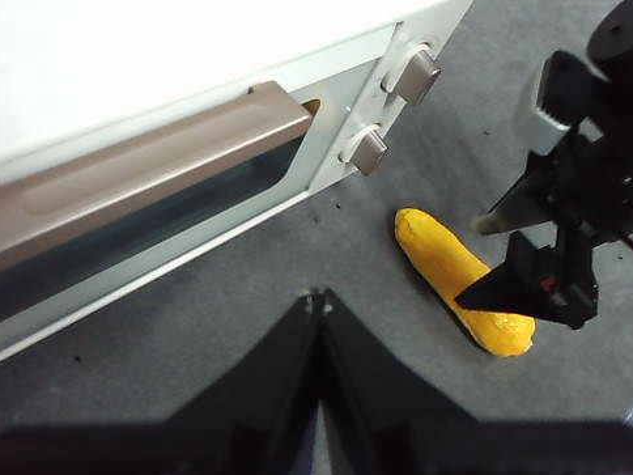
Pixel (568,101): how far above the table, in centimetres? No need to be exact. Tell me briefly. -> Its height is 19 centimeters.
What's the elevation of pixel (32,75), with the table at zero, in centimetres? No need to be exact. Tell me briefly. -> Its height is 21 centimeters.
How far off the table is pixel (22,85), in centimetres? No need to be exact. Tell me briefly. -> It's 21 centimeters up.
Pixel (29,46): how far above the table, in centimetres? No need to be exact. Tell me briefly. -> It's 21 centimeters up.
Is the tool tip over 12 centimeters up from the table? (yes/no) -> yes
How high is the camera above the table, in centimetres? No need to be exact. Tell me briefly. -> The camera is at 38 centimeters.
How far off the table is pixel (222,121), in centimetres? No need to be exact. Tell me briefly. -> Its height is 20 centimeters.
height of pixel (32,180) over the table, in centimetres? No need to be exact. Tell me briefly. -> Its height is 20 centimeters.
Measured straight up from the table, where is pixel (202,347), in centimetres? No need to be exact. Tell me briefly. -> It's 0 centimeters up.
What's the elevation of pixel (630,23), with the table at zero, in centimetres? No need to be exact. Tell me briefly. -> It's 23 centimeters up.
